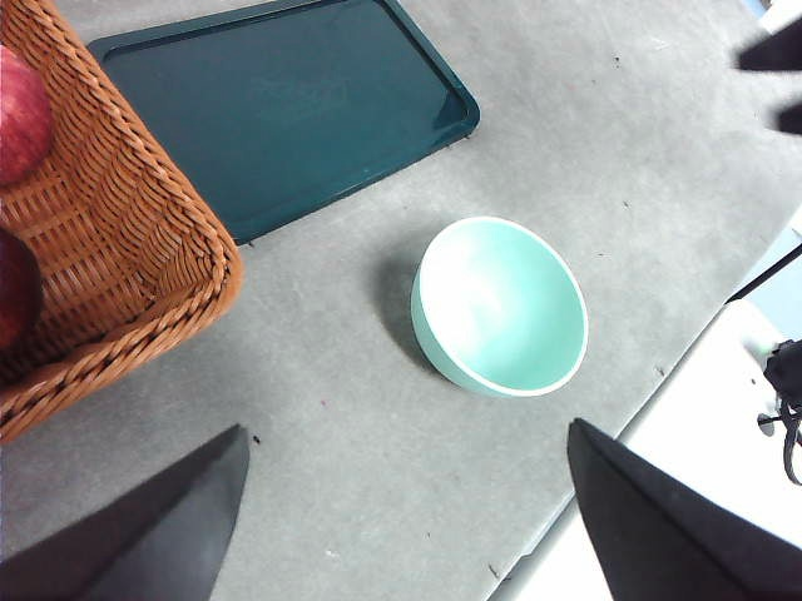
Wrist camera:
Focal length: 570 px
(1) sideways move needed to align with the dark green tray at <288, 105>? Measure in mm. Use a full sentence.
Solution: Measured sideways from the fingers, the position of the dark green tray at <288, 105> is 89 millimeters to the left.
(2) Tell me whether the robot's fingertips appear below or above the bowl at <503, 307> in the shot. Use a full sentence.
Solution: The robot's fingertips appear below the bowl at <503, 307> in the shot.
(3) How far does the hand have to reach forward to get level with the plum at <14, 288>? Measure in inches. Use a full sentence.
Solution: Along where the gripper points, the separation between its tips and the plum at <14, 288> is 4.9 inches.
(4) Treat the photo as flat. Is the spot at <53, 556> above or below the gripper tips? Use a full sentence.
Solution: In the photo, the spot at <53, 556> is below the gripper tips.
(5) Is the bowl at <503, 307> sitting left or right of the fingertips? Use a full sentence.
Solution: Aligning the TCP with the bowl at <503, 307> requires a shift to the right.
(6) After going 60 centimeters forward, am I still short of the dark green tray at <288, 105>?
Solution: no
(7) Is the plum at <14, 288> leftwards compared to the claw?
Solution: yes
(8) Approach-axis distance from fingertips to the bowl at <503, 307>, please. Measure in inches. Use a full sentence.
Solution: Looking down the gripper's axis, the fingertips are behind the bowl at <503, 307> by 11.4 inches.
